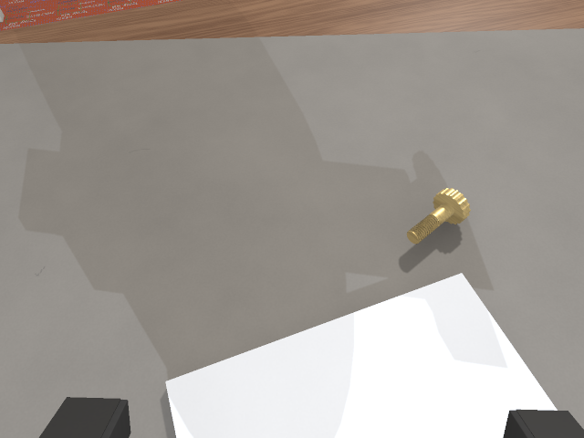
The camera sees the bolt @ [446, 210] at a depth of 173 millimeters.
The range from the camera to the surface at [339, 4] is 288 millimeters.
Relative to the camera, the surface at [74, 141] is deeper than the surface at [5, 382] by 69 millimeters.
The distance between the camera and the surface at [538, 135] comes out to 210 millimeters.
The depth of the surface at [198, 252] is 177 millimeters.
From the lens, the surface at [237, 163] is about 205 millimeters away.
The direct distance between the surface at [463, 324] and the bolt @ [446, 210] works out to 44 millimeters.
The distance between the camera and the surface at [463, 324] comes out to 151 millimeters.
